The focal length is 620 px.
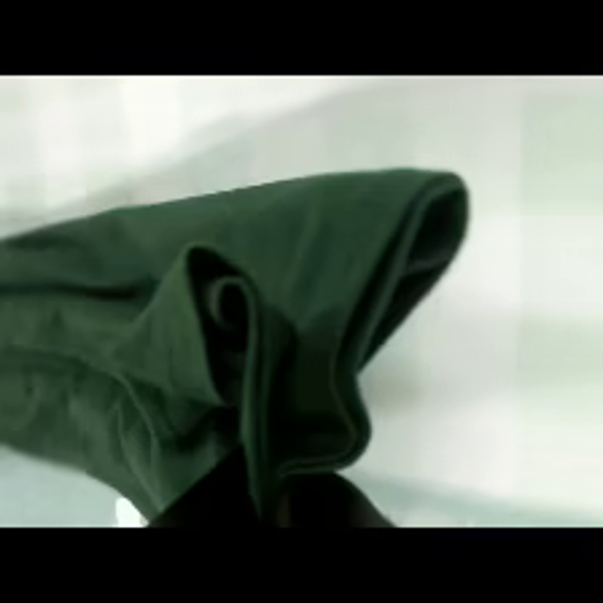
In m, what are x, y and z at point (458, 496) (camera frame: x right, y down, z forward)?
(0.089, 0.073, 0.278)

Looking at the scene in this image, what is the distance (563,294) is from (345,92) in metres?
0.12

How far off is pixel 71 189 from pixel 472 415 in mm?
258

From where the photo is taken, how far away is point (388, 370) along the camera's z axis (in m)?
0.28

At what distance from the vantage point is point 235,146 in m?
0.30

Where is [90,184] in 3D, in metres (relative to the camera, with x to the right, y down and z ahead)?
(-0.099, -0.087, 0.357)

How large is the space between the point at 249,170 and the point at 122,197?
88 millimetres

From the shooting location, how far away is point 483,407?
0.26 metres

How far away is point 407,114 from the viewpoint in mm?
247

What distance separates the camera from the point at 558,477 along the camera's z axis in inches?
9.91

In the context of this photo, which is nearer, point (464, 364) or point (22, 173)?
point (464, 364)

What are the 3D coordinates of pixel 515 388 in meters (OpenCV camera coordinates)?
(0.104, 0.022, 0.253)

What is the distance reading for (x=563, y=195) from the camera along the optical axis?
22.4 centimetres

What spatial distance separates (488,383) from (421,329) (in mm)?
36

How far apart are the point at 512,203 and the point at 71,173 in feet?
0.81

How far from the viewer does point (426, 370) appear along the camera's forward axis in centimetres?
27.1

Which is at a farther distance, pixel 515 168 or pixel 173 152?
pixel 173 152

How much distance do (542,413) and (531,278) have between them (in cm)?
5.5

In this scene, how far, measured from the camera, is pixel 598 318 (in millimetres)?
229

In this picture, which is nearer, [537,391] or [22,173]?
[537,391]

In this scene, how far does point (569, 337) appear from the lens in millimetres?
237
